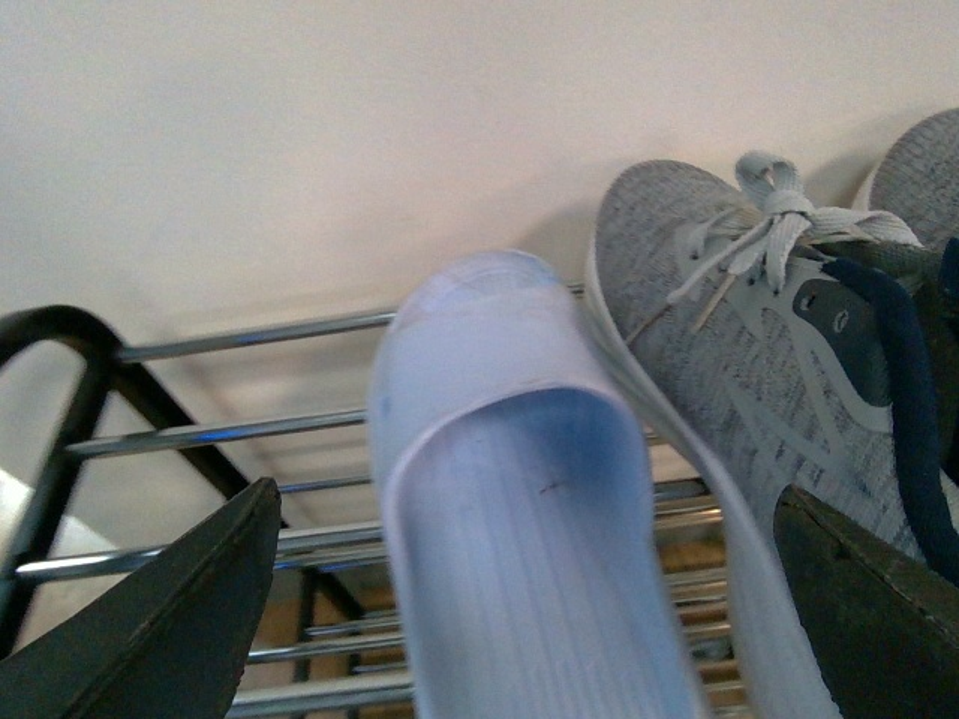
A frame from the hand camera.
Along the gripper's pointing direction, the grey knit laced sneaker located at (749, 345) lies ahead of the fingertips by 9 centimetres.
To line the gripper up with the grey knit laced sneaker located at (749, 345), it needs to move 8 centimetres right.
From the look of it, the pale blue ribbed rubber slipper located at (510, 511) is 22 centimetres from the camera.
